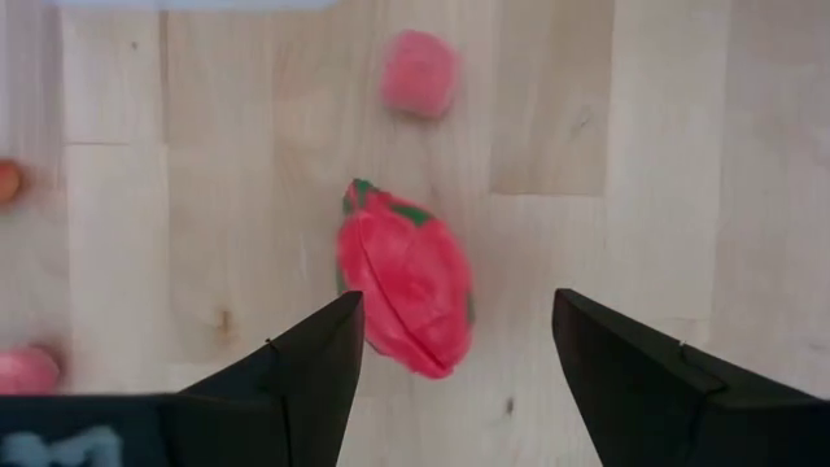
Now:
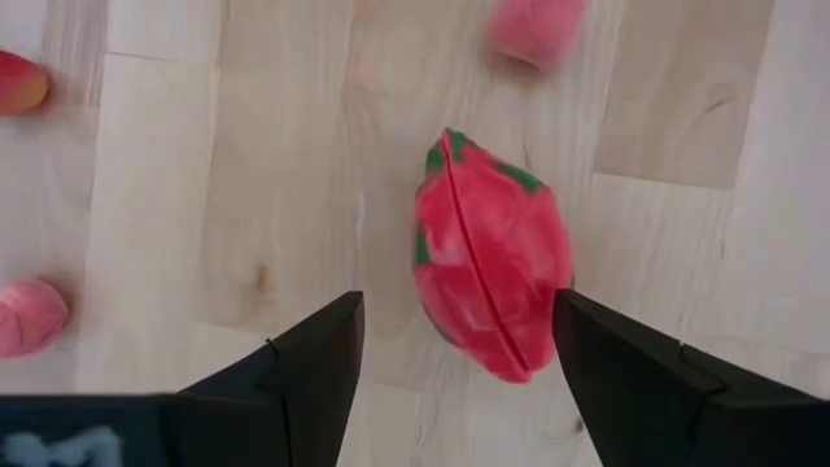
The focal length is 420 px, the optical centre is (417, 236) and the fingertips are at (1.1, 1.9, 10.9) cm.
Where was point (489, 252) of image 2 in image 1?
[392, 279]
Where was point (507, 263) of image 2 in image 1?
[408, 286]
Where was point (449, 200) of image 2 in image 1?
[357, 241]
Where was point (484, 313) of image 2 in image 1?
[396, 326]
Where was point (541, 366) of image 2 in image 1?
[456, 362]
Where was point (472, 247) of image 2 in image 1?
[377, 276]
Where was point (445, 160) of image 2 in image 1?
[352, 207]
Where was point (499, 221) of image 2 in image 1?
[399, 253]
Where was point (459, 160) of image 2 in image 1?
[364, 205]
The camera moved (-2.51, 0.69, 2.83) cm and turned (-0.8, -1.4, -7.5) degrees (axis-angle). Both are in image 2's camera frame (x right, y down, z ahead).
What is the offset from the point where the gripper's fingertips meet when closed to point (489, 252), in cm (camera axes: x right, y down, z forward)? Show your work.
In image 1: (392, 279)
Lens distortion: small
Corrected for the turn = (392, 279) rotated by (0.8, 1.4, 7.5) degrees = (397, 270)
Disparity in x = 397 - 489 = -92 px
Pixels from centre = 397 - 417 = -20 px
Depth = (focal length × move right - pixels from centre × move ahead) / disparity = (420 × (-2.51) - (-20) × 2.83) / (-92) = (-1054.2 - (-56.6)) / (-92) = -997.6 / (-92) = 10.8 cm
Right of the camera = (x - centre x) × depth / focal length = (489 - 417) × 10.8 / 420 = 1.9 cm
Down from the camera = (y - centre y) × depth / focal length = (252 - 236) × 10.8 / 420 = 0.4 cm
Offset = (right, down, depth) - fingertips = (1.9, 0.4, 10.8) - (1.1, 1.9, 10.9) = (0.8, -1.5, -0.1) cm
Would closing now pinch that exact spot? maybe
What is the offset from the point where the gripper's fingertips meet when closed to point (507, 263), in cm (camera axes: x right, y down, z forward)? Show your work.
In image 1: (408, 286)
Lens distortion: small
Corrected for the turn = (408, 286) rotated by (0.8, 1.4, 7.5) degrees = (412, 279)
Disparity in x = 412 - 507 = -95 px
Pixels from centre = 412 - 417 = -5 px
Depth = (focal length × move right - pixels from centre × move ahead) / disparity = (420 × (-2.51) - (-5) × 2.83) / (-95) = (-1054.2 - (-14.15)) / (-95) = -1040.05 / (-95) = 10.9 cm
Right of the camera = (x - centre x) × depth / focal length = (507 - 417) × 10.9 / 420 = 2.3 cm
Down from the camera = (y - centre y) × depth / focal length = (263 - 236) × 10.9 / 420 = 0.7 cm
Offset = (right, down, depth) - fingertips = (2.3, 0.7, 10.9) - (1.1, 1.9, 10.9) = (1.2, -1.2, 0.0) cm
Would closing now pinch that exact spot? maybe
